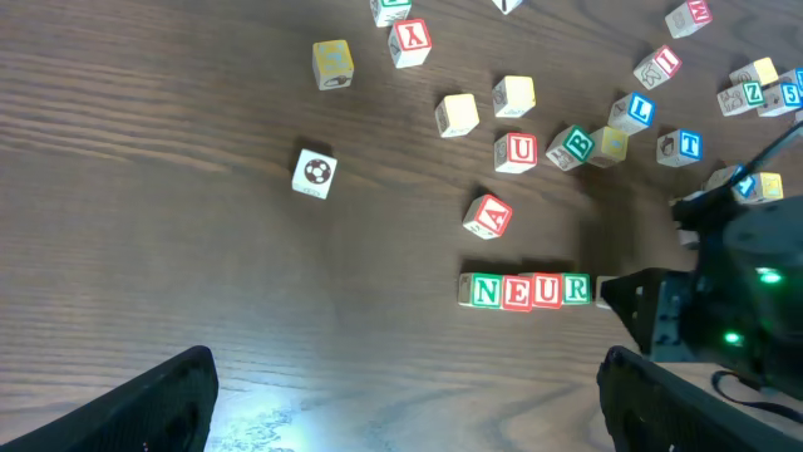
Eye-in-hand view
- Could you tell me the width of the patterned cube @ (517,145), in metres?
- 0.039 metres
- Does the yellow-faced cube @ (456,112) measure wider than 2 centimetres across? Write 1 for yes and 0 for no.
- 1
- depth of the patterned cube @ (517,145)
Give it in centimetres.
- 38.8 centimetres
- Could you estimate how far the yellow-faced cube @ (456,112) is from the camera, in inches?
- 14.8 inches
